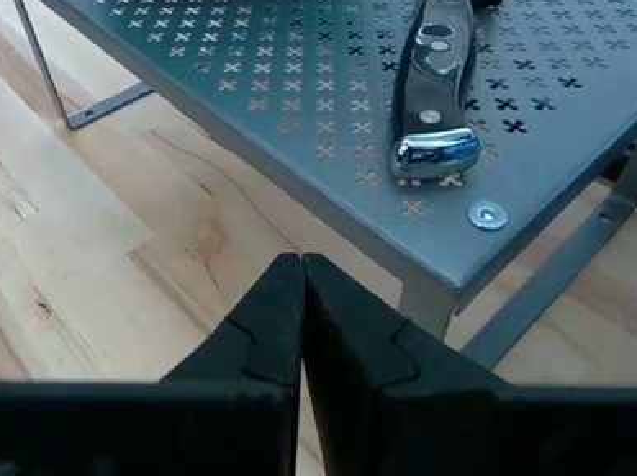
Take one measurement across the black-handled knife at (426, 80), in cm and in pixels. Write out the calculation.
True size ≈ 2.0 cm
Edge pixels: (397, 80), (467, 80)
Size in the image = 467 − 397 = 70 px
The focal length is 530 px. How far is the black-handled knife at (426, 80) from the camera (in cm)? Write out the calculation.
Distance from the camera = focal length × true size ÷ size in the image = 530 × 2.0 ÷ 70 = 15.1 cm
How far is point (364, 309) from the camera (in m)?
0.076
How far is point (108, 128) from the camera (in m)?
0.397
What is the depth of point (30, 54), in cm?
48.4
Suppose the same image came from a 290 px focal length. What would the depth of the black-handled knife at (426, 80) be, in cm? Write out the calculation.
Distance from the camera = focal length × true size ÷ size in the image = 290 × 2.0 ÷ 70 = 8.3 cm
